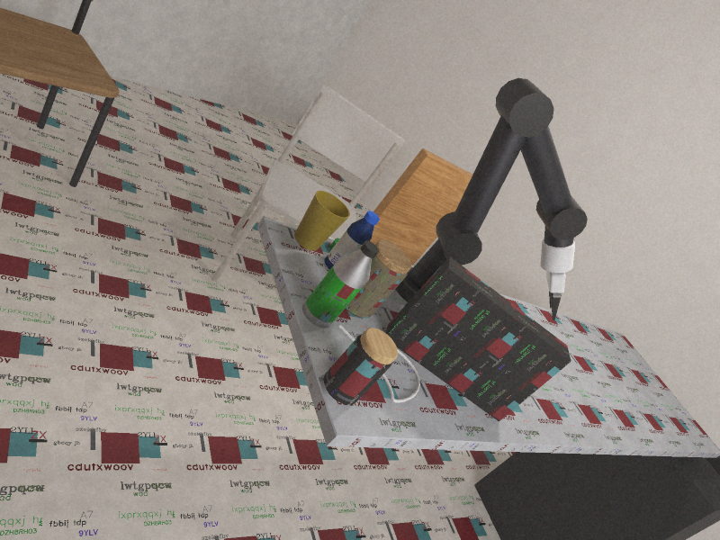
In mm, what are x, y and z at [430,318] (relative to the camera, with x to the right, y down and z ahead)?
(136, 93, 1045)

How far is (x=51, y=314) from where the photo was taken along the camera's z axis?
66.89 inches

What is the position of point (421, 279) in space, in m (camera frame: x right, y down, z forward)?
(0.142, 0.022, 1.250)

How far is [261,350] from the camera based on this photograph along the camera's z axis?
2147 millimetres

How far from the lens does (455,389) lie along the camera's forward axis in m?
1.101

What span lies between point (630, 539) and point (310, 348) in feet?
5.037

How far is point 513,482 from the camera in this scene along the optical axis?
2182 mm

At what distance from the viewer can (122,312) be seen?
1.872 meters

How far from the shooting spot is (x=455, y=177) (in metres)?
2.334

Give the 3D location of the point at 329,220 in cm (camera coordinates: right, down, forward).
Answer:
(-6.2, -10.2, 111.1)

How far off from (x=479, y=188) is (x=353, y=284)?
0.378 metres

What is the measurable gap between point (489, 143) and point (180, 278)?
1.485 m

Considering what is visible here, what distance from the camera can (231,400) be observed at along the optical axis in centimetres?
187.4

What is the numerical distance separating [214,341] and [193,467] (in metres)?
0.533

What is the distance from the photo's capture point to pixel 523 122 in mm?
1026

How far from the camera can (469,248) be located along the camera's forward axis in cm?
118.7

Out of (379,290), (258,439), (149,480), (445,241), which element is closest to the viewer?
(379,290)

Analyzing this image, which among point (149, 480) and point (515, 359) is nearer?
point (515, 359)

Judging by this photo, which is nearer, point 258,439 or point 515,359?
point 515,359

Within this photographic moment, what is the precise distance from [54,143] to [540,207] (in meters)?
2.063

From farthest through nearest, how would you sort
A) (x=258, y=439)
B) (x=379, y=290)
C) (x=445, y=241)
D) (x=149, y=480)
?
(x=258, y=439) > (x=149, y=480) > (x=445, y=241) > (x=379, y=290)

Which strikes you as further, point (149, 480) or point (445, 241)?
point (149, 480)

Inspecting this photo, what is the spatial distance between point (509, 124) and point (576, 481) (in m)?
1.516
